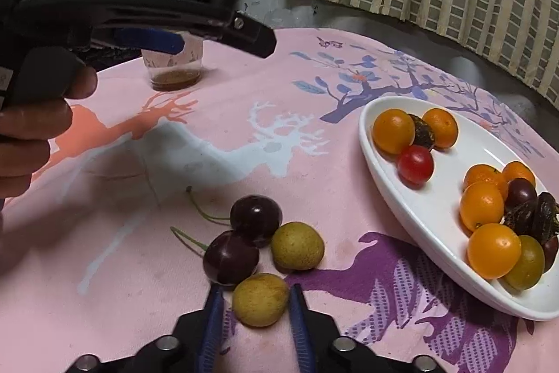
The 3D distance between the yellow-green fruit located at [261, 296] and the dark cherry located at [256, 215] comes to 43 mm.
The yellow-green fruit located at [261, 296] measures 25 mm across.
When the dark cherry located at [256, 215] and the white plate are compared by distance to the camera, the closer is the dark cherry.
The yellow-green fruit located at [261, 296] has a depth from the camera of 117 mm.
